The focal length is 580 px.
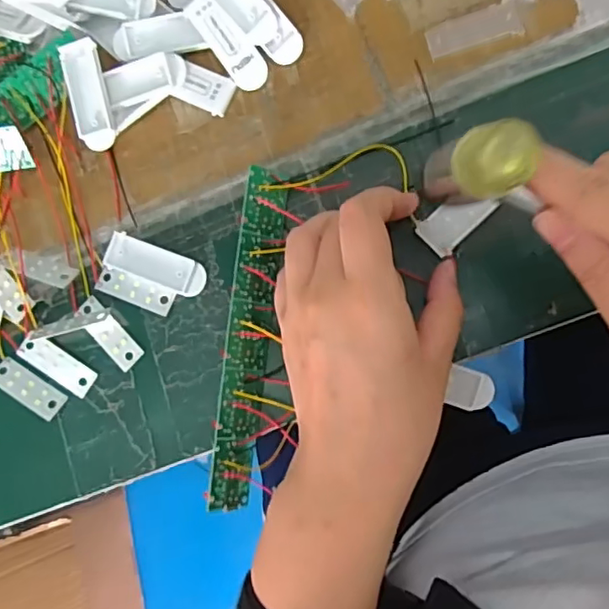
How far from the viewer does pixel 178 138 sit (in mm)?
331

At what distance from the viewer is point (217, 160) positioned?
327 millimetres

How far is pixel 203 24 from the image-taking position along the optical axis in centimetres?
31.7

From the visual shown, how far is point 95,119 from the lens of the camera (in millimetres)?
320

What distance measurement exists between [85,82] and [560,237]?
257 mm

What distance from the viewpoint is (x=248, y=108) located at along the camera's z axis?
326mm

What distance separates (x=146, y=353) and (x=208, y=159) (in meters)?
0.11

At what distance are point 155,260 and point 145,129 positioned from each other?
77 millimetres

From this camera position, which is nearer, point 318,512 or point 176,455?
point 318,512

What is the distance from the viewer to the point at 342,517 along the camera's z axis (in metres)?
0.24

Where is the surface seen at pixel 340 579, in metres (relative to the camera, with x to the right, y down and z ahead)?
(0.015, 0.112, 0.239)

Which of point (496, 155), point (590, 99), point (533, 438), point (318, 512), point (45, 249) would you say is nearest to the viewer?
point (496, 155)

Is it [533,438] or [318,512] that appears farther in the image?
[533,438]

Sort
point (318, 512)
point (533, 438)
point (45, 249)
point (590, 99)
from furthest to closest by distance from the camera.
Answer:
1. point (533, 438)
2. point (45, 249)
3. point (590, 99)
4. point (318, 512)

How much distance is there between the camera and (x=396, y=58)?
1.028ft

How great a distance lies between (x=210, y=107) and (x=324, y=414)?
0.18 meters

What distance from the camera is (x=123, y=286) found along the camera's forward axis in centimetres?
32.9

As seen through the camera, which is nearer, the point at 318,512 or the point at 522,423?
the point at 318,512

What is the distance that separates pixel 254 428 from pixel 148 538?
3.080ft

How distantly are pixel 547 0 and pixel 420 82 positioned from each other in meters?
0.07

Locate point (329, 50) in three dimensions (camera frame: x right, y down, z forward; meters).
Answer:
(0.014, -0.140, 0.321)

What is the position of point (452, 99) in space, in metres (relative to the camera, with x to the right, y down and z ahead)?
(0.079, -0.108, 0.309)

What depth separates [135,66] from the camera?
1.063 ft
